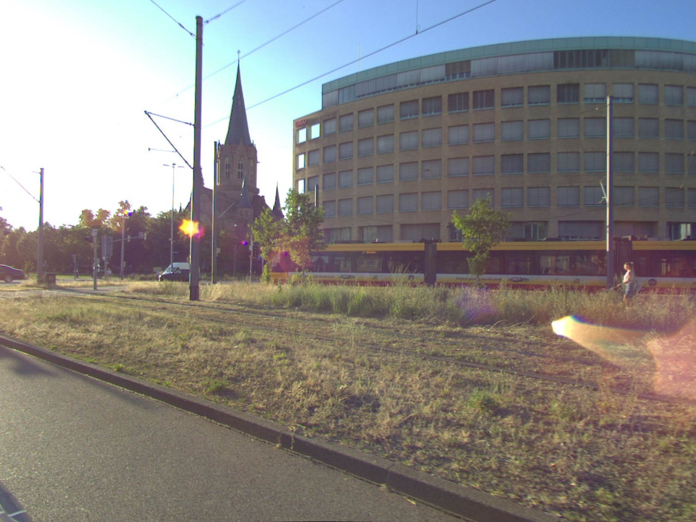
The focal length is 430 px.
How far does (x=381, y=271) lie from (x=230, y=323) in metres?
20.8

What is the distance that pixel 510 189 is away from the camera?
47349mm

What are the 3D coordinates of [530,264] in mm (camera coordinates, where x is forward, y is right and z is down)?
(29898, 12260, 208)

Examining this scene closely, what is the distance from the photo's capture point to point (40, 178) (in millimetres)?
26092

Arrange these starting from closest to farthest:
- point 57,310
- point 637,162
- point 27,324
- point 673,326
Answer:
point 673,326 < point 27,324 < point 57,310 < point 637,162

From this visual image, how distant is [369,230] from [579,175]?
23021mm

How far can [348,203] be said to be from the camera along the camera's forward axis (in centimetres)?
5448

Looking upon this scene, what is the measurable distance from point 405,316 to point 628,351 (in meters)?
5.15

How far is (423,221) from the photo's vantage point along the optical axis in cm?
4973

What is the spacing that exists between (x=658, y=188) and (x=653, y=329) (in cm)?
4768

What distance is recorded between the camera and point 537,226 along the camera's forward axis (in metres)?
47.3

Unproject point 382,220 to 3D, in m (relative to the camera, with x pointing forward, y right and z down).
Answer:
(51.82, 4.02, -4.68)

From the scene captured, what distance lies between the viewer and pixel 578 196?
46.4 metres

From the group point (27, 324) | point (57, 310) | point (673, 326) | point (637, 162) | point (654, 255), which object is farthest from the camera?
point (637, 162)

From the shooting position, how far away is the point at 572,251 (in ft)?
88.7

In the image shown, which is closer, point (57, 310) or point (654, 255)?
point (57, 310)

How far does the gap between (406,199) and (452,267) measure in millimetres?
22568

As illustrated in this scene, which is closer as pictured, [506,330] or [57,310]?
[506,330]

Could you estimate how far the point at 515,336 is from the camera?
889 centimetres

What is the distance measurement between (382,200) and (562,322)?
44.0 metres

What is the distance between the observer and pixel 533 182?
46.8 metres

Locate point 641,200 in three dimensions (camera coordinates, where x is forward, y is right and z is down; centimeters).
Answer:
(4663, 3034, -606)

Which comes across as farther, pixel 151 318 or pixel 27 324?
pixel 151 318
